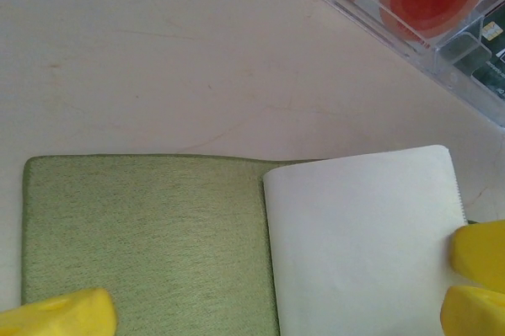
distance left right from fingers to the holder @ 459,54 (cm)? right by 11.5
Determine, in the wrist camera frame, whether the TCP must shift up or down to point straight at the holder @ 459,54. up
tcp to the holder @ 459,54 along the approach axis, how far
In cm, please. 15.0
